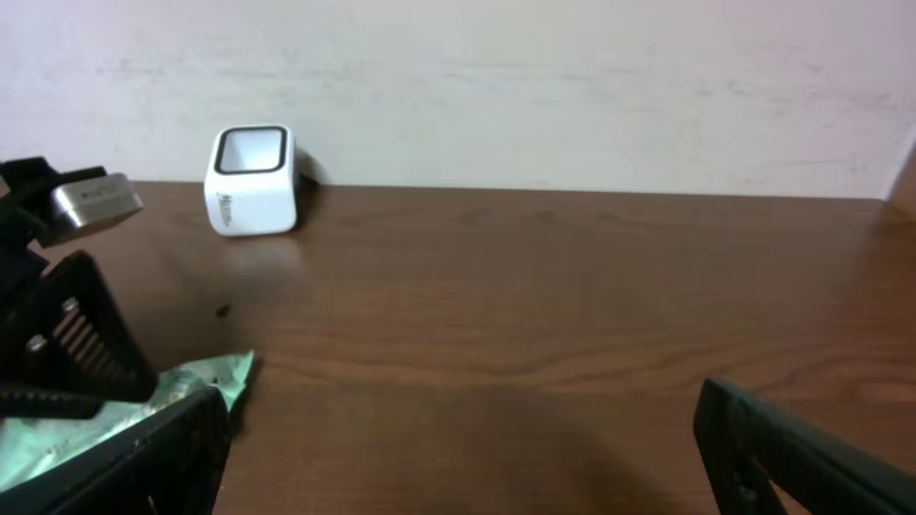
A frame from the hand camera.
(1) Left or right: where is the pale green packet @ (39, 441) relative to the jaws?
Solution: Left
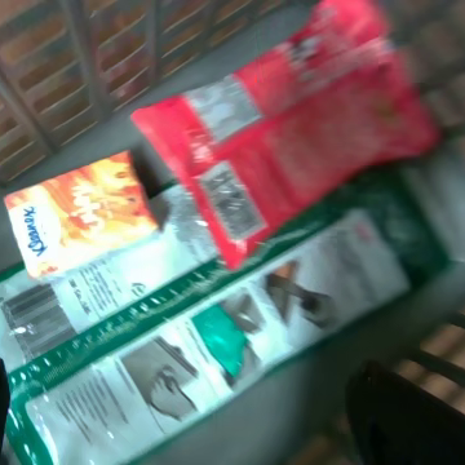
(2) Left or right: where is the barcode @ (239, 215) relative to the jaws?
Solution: Right
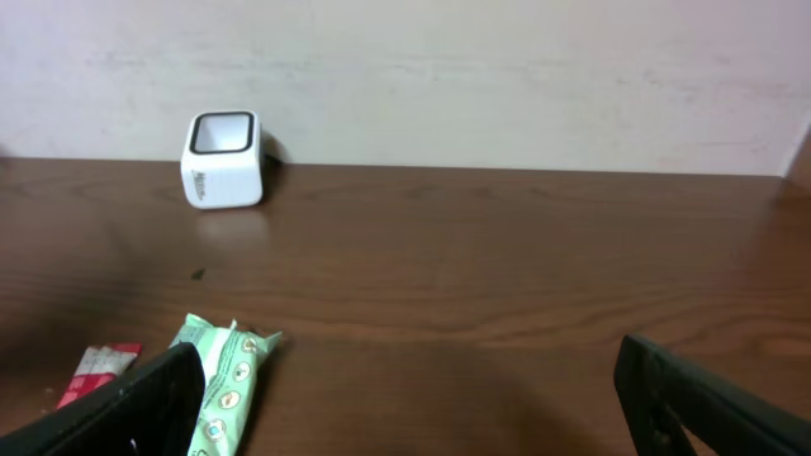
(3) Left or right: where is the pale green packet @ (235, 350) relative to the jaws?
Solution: Left
